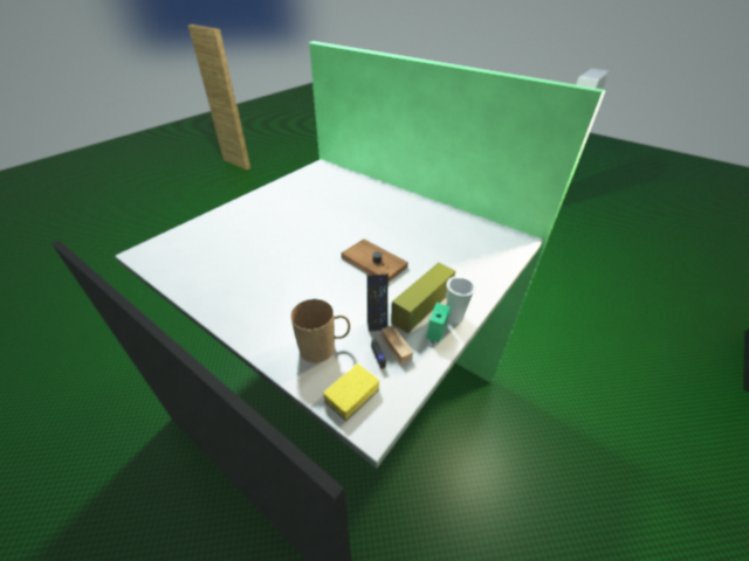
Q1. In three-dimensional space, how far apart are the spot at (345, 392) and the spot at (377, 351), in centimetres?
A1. 13.1 cm.

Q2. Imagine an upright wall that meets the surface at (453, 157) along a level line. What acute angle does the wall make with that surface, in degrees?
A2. 0 degrees.

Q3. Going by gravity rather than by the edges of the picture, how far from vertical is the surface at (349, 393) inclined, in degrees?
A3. 90 degrees.

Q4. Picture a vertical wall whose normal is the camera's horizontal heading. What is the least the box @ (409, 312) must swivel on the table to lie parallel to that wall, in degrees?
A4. 49 degrees.

